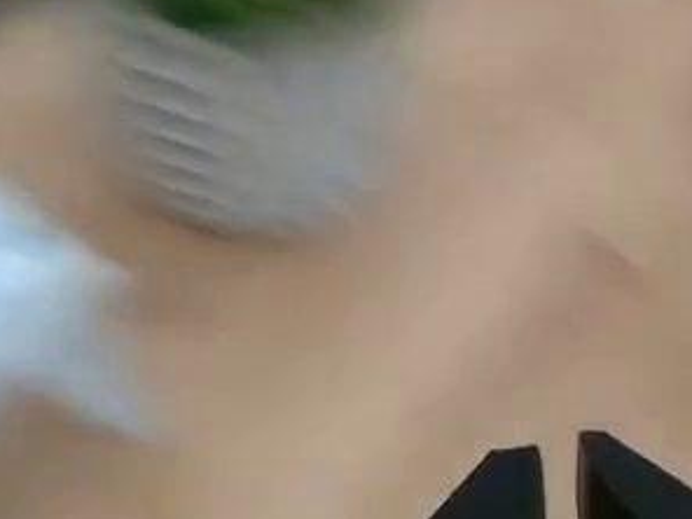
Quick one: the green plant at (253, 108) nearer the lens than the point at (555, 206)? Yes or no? Yes.
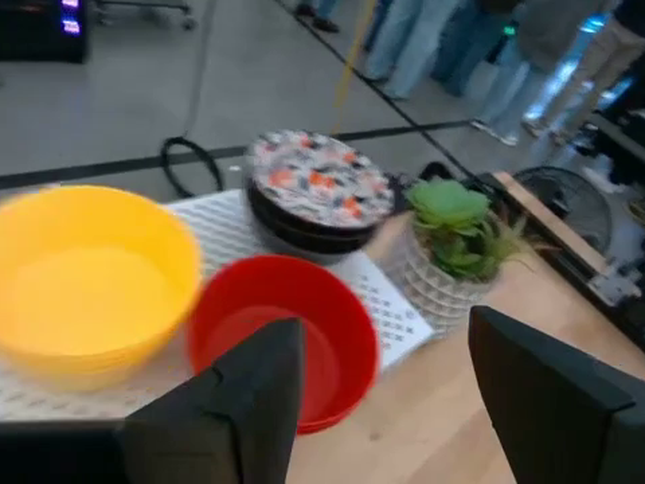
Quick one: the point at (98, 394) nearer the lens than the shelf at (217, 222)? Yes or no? Yes.
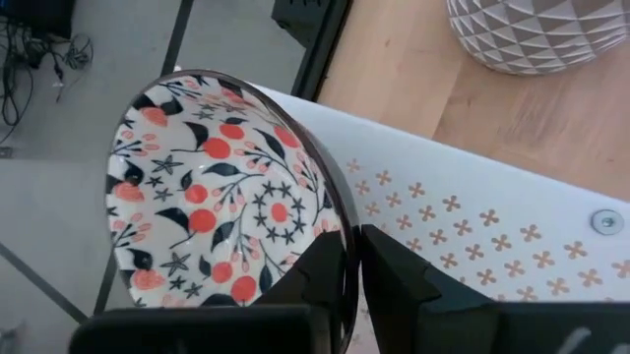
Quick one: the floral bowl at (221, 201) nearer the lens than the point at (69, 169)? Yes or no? Yes.
